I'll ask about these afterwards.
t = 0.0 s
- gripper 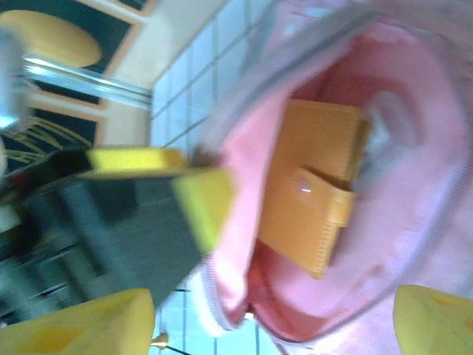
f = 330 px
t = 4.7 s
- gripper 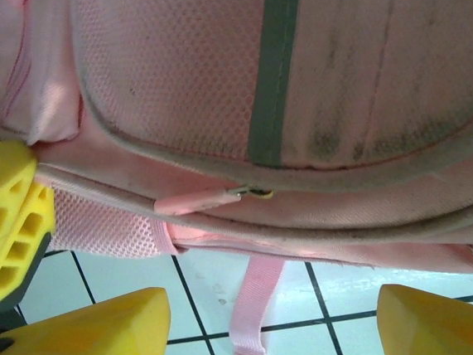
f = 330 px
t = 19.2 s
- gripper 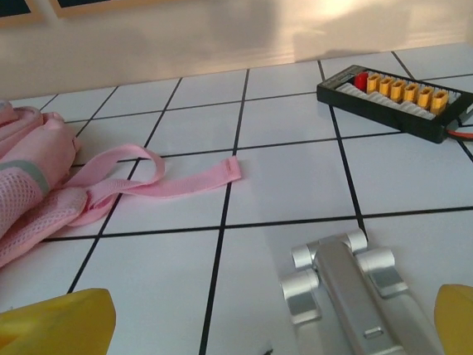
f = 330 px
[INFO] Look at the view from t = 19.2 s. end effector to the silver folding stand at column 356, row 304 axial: 48 mm
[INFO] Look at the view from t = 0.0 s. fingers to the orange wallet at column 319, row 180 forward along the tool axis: 113 mm
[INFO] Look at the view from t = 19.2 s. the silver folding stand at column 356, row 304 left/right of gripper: right
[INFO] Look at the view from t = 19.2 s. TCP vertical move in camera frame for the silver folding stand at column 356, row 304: down
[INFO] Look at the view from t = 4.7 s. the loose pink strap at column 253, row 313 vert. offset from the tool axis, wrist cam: down by 118 mm
